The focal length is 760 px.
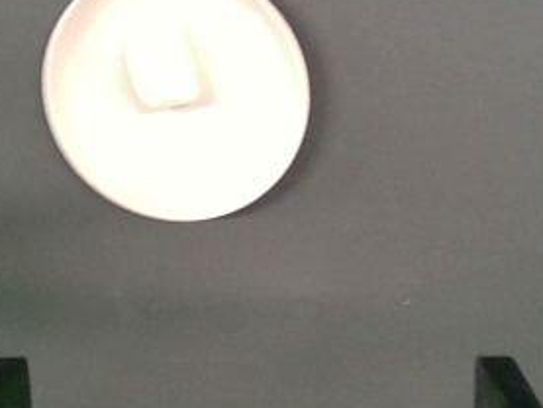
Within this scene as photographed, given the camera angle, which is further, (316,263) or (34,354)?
(34,354)

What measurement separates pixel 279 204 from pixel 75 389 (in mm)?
252

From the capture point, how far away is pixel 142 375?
0.67 meters

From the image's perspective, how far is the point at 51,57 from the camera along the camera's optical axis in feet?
1.80

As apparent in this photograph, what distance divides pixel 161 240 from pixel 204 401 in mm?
152

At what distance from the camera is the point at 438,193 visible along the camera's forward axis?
585 millimetres

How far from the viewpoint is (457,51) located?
54.5 centimetres

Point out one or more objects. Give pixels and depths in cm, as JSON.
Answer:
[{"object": "plate", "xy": [246, 153], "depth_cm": 57.0}, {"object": "bun", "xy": [167, 73], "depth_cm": 54.2}]

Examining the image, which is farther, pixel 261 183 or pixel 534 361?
pixel 534 361

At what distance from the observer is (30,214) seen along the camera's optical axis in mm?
628

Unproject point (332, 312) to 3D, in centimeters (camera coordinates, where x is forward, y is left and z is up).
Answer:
(63.1, -5.0, -8.7)

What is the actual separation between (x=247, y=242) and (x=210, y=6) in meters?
0.19

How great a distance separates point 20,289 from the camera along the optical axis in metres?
0.65

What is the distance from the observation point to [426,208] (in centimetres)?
59.1

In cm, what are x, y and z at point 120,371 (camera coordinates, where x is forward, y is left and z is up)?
(67.4, 12.9, -14.2)

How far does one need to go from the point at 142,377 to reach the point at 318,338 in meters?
0.16

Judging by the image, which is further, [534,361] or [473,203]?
[534,361]

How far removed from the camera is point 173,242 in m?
0.62
